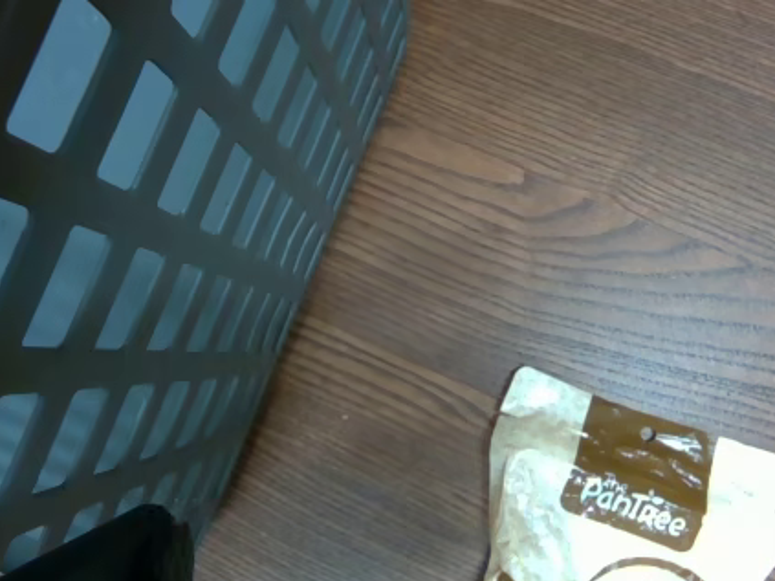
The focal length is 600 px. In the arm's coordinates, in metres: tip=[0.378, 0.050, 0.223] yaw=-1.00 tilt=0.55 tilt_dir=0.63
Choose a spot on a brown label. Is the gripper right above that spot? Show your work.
Brown label: pixel (634, 481)
Going straight down, the gripper lands at: (480, 435)
Error right in the picture: about 0.079 m
Error up in the picture: about -0.021 m
Picture right, in the arm's axes = (cos(yaw), sin(yaw)) = (cos(-1.00), sin(-1.00)) = (0.540, -0.841)
Picture up, in the arm's axes = (-sin(yaw), cos(yaw)) = (0.841, 0.540)
Move = error right * picture right + error up * picture up = 0.079 * (0.540, -0.841) + (-0.021) * (0.841, 0.540) = (0.025, -0.078) m
Goal = tip + move = (0.378, 0.050) + (0.025, -0.078) = (0.403, -0.028) m
Distance to move = sqrt(0.025^2 + (-0.078)^2) = 0.082 m
Lined up (within 0.02 m)? 0.082 >= 0.02, so no
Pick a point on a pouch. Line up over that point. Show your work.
Pouch: pixel (612, 558)
Going straight down, the gripper lands at: (480, 435)
Error right in the picture: about 0.067 m
Error up in the picture: about -0.060 m
Picture right, in the arm's axes = (cos(yaw), sin(yaw)) = (cos(-1.00), sin(-1.00)) = (0.540, -0.841)
Picture up, in the arm's axes = (-sin(yaw), cos(yaw)) = (0.841, 0.540)
Move = error right * picture right + error up * picture up = 0.067 * (0.540, -0.841) + (-0.060) * (0.841, 0.540) = (-0.014, -0.089) m
Goal = tip + move = (0.378, 0.050) + (-0.014, -0.089) = (0.364, -0.039) m
Distance to move = sqrt((-0.014)^2 + (-0.089)^2) = 0.090 m
Lined up before the move (within 0.02 m)? 0.090 >= 0.02, so no
